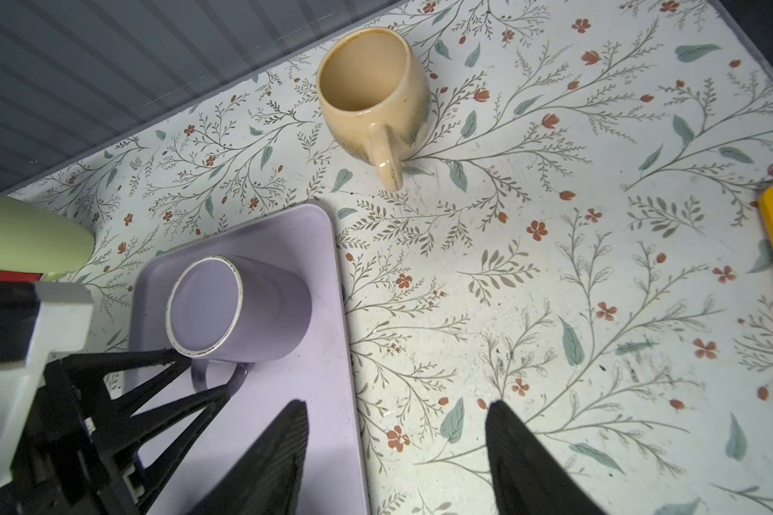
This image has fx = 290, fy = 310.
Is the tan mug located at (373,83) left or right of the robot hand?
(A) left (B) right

(A)

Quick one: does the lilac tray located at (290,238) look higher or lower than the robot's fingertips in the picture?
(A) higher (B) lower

(A)

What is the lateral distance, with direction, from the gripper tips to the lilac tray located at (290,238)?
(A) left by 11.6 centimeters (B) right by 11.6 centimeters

(A)

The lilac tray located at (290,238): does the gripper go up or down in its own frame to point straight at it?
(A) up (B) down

(B)

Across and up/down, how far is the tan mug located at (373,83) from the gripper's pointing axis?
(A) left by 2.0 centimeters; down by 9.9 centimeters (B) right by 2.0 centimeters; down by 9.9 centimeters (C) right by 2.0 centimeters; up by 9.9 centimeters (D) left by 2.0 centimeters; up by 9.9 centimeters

(D)

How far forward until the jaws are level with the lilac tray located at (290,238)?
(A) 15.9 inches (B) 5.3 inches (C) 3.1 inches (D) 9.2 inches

(D)

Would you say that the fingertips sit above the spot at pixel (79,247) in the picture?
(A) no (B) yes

(A)

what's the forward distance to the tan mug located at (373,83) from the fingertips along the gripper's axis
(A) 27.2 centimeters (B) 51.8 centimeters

(A)

